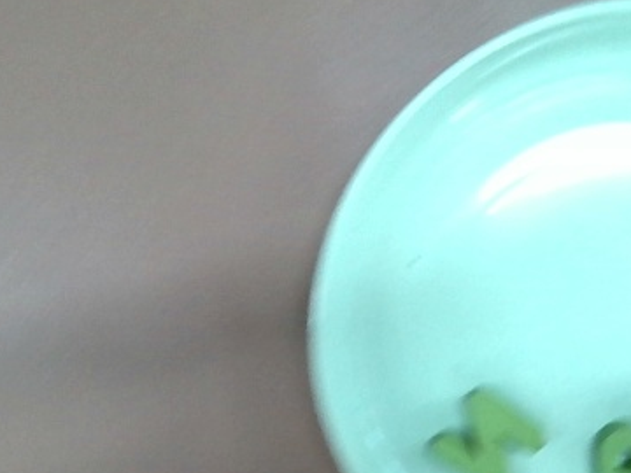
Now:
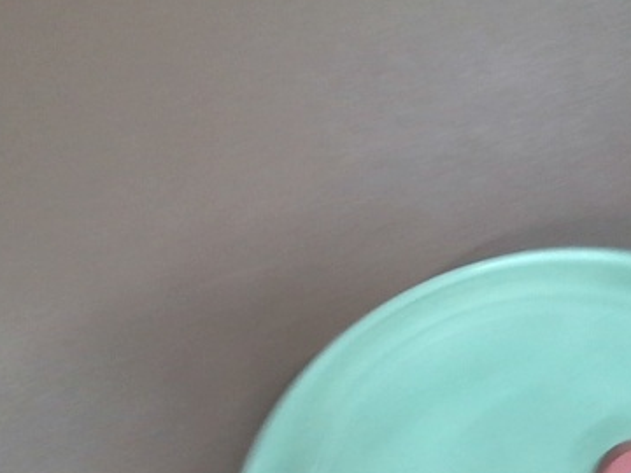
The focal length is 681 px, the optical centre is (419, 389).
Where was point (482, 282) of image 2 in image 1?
out of view
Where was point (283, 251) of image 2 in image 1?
out of view
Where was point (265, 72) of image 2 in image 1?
out of view
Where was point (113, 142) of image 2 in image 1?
out of view
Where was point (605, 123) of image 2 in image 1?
out of view
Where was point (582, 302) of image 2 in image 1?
out of view
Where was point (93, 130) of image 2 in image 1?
out of view
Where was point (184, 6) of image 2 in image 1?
out of view
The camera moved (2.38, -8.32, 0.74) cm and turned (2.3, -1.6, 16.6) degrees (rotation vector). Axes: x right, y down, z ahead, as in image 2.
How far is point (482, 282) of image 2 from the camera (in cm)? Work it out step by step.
Same point in image 1: out of view, so can't triangulate
Estimated depth ≈ 19.0 cm
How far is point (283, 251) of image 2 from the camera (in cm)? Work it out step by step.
Same point in image 1: out of view, so can't triangulate
Estimated depth ≈ 20.6 cm
